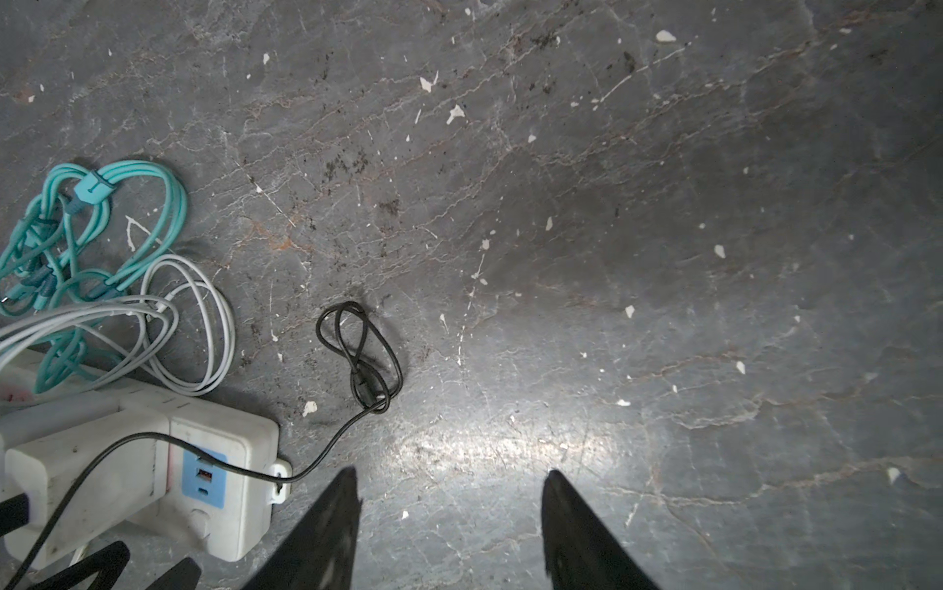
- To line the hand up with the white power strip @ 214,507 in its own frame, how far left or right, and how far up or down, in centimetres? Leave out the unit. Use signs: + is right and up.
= (-15, -12)
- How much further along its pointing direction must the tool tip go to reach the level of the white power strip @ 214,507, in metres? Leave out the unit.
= 0.07
